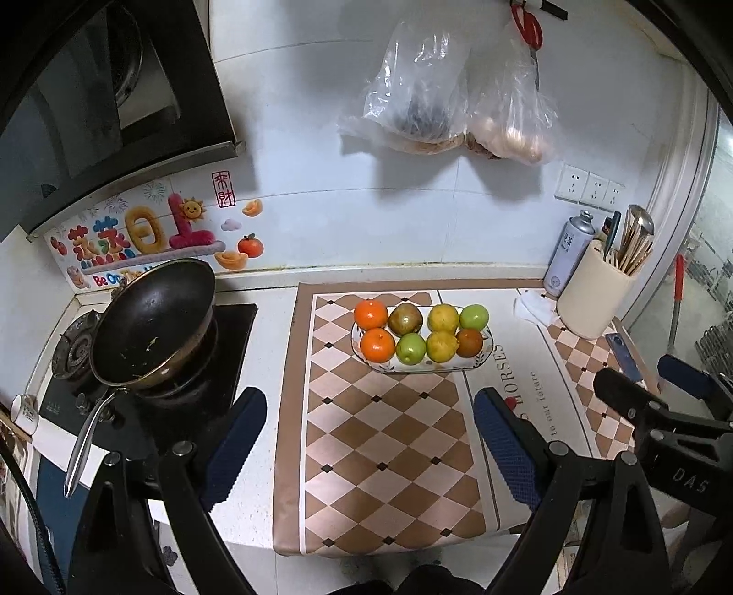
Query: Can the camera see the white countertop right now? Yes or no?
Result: Yes
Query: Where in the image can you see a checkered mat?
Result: (380,440)
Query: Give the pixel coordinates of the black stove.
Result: (229,334)
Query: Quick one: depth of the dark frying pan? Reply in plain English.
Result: The depth of the dark frying pan is 49.1 cm.
